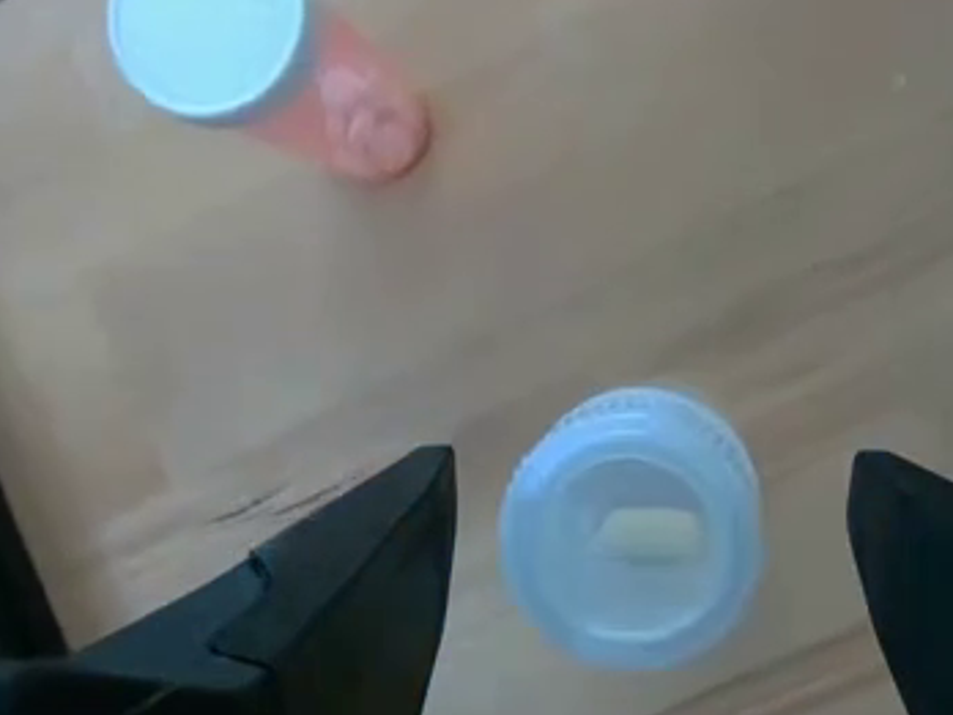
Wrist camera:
**Question:** Would reaching the pink medicine bottle require the gripper fingertips to move farther than 0.06 m in a straight line? Yes or no?
**Answer:** yes

**Question:** As seen in the frame, on which horizontal side of the fingertips is the cap at pixel (209, 1)?
**Answer:** left

